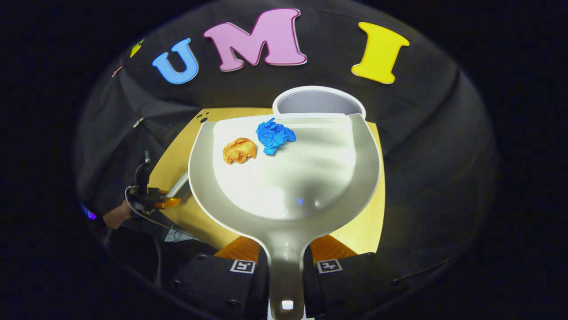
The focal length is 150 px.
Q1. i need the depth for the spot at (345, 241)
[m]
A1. 0.296

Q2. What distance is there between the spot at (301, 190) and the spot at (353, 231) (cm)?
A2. 28.5

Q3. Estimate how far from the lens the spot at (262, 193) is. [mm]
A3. 151

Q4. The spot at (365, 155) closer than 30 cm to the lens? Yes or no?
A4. Yes

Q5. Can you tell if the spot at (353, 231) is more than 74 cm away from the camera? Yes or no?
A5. No

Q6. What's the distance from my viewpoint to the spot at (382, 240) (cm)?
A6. 33.4

